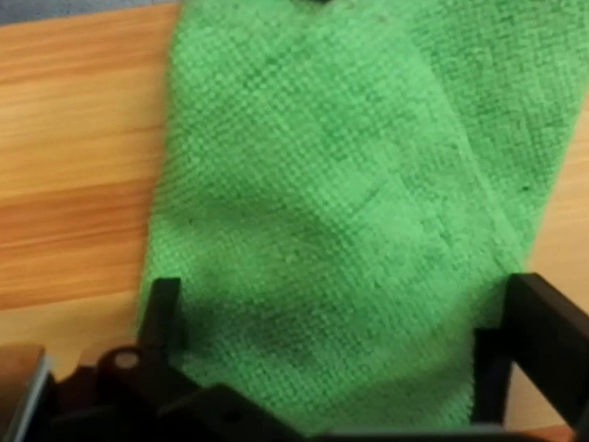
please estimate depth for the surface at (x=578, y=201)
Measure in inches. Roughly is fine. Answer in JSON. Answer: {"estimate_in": 7}
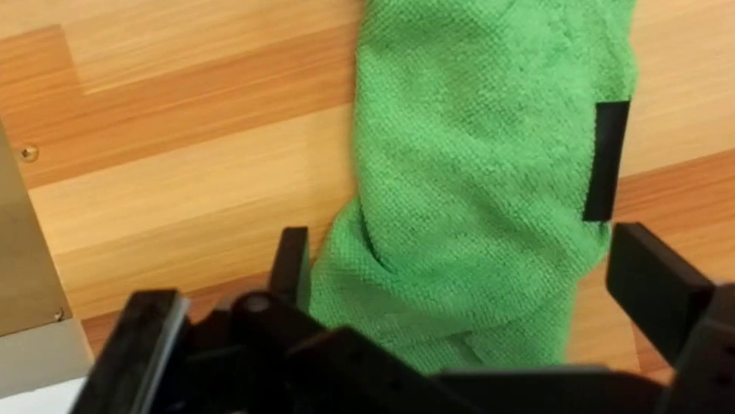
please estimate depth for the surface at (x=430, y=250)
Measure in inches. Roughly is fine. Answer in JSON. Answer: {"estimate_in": 9}
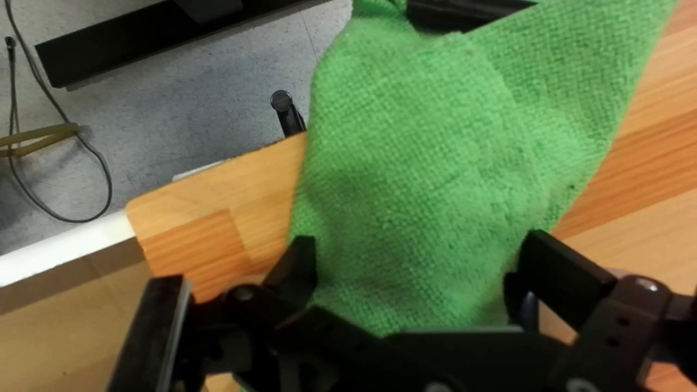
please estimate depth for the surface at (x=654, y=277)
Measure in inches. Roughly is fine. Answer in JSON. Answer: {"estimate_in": 7}
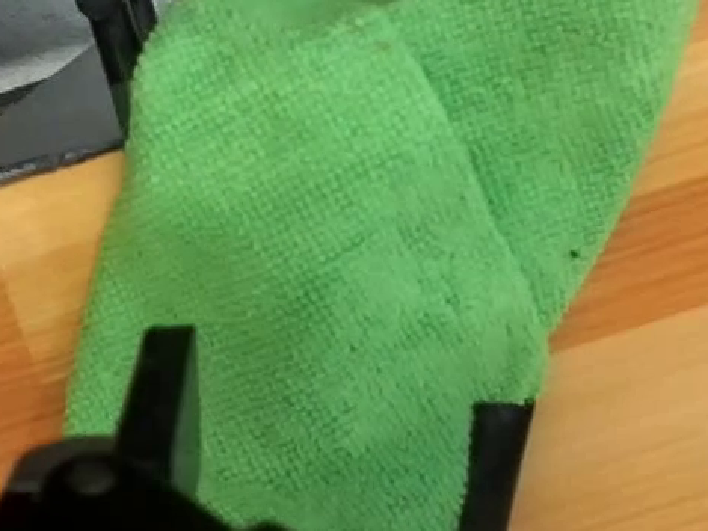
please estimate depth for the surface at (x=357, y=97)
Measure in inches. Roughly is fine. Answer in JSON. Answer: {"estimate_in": 9}
